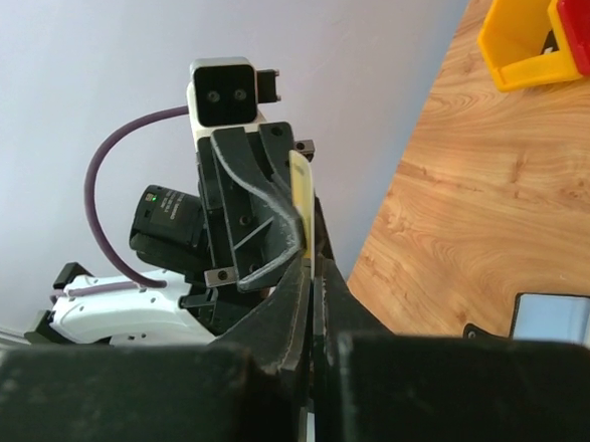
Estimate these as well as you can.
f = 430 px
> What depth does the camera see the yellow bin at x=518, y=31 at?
46.7 cm.
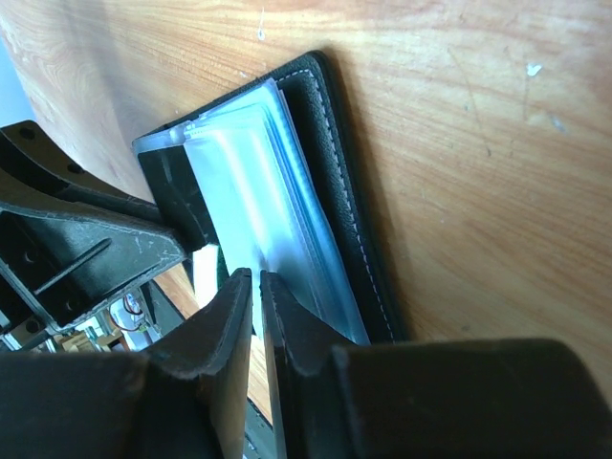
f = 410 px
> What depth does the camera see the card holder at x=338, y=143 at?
9.8 cm.
